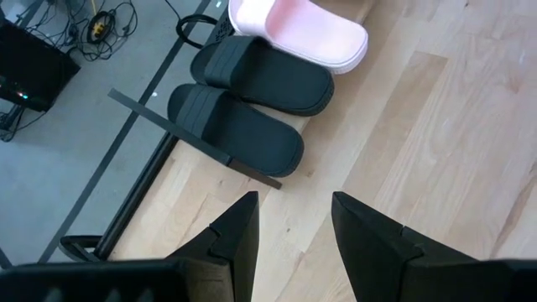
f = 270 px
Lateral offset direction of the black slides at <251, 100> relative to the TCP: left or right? I'm going with left.
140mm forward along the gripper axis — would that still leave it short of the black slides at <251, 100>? yes
